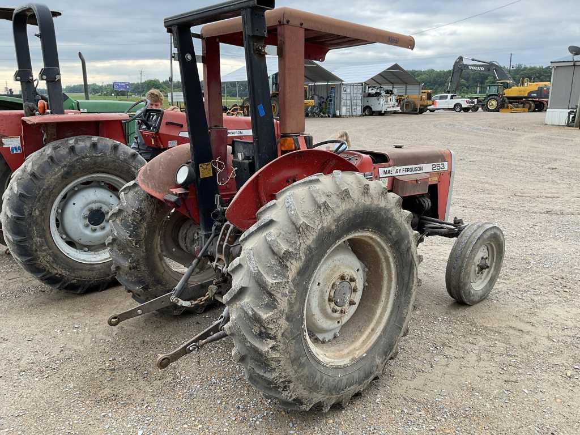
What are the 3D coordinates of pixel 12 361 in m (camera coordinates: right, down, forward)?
(-1.92, 0.99, 3.12)

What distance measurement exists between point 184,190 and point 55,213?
73.5 inches

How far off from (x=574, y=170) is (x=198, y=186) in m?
10.3

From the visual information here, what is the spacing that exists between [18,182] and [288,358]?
308cm

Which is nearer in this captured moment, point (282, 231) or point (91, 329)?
point (282, 231)

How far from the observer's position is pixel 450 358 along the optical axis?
3.10 metres

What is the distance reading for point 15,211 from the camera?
3.85 metres

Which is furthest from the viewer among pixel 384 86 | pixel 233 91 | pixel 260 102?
pixel 384 86

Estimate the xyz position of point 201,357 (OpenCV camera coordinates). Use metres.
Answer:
(-0.61, 0.96, 3.11)

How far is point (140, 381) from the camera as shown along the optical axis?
2.86 m

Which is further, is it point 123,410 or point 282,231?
point 123,410

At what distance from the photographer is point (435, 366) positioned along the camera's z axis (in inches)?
118

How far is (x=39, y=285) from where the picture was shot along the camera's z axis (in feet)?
14.7

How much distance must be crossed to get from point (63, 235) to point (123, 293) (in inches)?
30.6

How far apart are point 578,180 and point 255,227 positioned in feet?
30.6

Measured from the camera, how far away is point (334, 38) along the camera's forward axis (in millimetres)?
2936

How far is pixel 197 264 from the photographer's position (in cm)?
297

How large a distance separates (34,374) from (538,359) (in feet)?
11.1

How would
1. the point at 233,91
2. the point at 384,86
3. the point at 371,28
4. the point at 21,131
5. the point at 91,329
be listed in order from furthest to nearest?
the point at 384,86, the point at 233,91, the point at 21,131, the point at 91,329, the point at 371,28

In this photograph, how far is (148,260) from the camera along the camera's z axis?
129 inches

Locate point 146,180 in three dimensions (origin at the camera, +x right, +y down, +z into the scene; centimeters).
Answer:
(-97, -25, 306)

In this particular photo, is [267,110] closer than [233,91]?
Yes

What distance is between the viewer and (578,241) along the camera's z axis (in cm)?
552
